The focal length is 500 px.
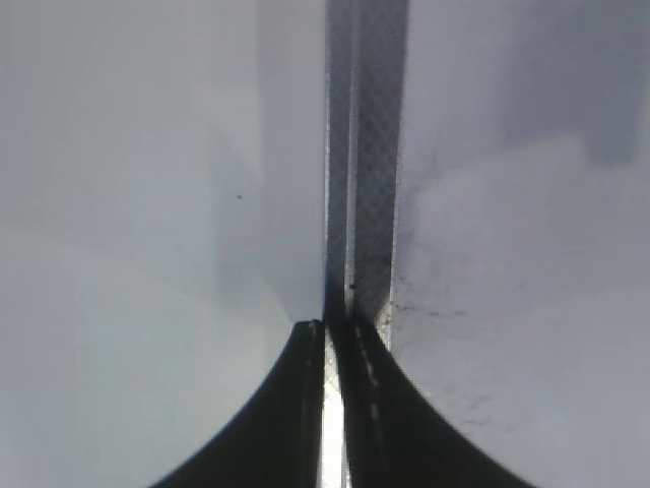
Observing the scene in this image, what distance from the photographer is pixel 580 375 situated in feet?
0.41

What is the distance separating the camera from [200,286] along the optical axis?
12.4cm

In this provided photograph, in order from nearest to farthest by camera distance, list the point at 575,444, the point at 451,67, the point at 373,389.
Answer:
the point at 373,389 < the point at 451,67 < the point at 575,444

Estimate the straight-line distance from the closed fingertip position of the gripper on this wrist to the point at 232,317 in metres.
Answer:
0.03

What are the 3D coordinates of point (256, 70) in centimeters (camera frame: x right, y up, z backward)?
(-1.5, 3.4, -10.7)

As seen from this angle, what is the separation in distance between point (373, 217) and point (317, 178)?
0.59 inches

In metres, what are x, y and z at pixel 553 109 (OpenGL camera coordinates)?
(0.049, 0.026, -0.109)

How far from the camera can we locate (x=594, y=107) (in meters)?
0.11

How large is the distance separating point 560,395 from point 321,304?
0.216 feet

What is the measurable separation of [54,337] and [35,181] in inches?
1.63

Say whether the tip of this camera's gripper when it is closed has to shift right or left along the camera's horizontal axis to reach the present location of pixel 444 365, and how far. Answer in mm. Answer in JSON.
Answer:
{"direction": "right", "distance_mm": 28}

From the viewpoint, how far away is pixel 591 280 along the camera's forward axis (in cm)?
11.9

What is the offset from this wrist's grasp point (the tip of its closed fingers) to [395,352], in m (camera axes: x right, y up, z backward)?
(0.015, 0.001, -0.005)

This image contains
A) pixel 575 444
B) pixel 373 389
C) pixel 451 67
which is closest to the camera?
pixel 373 389

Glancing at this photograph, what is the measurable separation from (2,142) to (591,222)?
138 mm

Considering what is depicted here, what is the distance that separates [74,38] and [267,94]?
4.5cm

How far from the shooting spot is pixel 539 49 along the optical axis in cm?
10.6

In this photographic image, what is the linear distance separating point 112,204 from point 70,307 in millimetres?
31

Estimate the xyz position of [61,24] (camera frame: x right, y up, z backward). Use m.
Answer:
(-0.058, 0.045, -0.111)

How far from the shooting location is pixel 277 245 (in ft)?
0.38

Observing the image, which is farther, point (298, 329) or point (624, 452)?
point (624, 452)

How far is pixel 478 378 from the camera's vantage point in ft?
0.42

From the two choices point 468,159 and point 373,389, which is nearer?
point 373,389

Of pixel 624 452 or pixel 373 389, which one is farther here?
pixel 624 452

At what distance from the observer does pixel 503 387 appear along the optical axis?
128 mm

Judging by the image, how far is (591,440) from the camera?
0.13 metres

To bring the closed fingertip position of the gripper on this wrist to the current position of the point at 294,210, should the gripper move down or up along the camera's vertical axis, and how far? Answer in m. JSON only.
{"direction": "up", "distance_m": 0.036}
